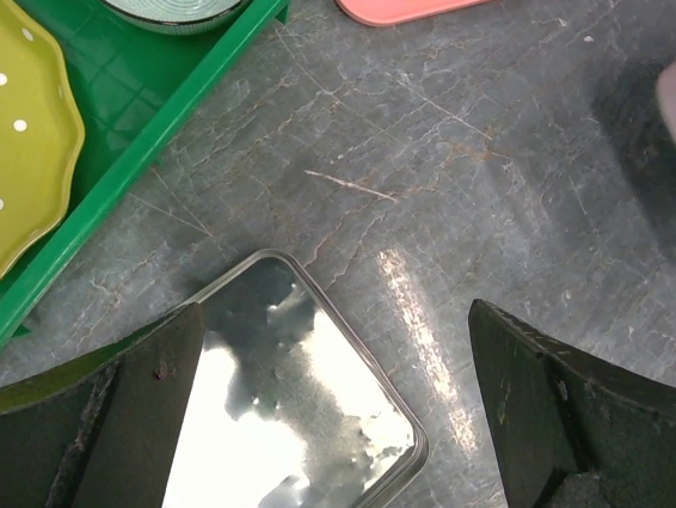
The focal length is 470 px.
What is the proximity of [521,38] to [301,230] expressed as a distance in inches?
8.91

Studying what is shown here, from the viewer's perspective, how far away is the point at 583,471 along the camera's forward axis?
7.9cm

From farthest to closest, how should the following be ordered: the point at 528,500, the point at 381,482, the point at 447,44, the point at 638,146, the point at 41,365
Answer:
the point at 638,146 > the point at 447,44 > the point at 381,482 > the point at 41,365 > the point at 528,500

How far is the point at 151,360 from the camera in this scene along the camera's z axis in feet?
0.355

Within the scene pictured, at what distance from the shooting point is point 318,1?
1.062ft

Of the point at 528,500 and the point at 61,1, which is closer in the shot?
the point at 528,500

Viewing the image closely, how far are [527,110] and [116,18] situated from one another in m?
0.294

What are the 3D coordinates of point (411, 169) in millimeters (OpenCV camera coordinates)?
(52, -60, 333)

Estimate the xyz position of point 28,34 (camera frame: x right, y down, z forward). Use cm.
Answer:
(-17.7, -12.5, 26.4)

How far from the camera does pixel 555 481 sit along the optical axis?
0.089m

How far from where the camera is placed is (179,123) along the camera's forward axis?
0.802 feet

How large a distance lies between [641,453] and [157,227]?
28.4 centimetres

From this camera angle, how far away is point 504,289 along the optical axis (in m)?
0.346

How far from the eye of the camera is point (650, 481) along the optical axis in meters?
0.062

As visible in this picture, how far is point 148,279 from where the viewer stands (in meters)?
0.295

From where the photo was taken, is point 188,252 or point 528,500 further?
point 188,252

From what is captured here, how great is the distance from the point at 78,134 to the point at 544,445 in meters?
0.275

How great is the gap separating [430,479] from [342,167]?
0.746 ft

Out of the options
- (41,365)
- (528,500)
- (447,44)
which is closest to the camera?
(528,500)

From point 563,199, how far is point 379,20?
0.191m

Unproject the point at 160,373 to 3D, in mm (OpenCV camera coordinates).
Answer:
(-43, 29, 114)

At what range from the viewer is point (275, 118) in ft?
1.032
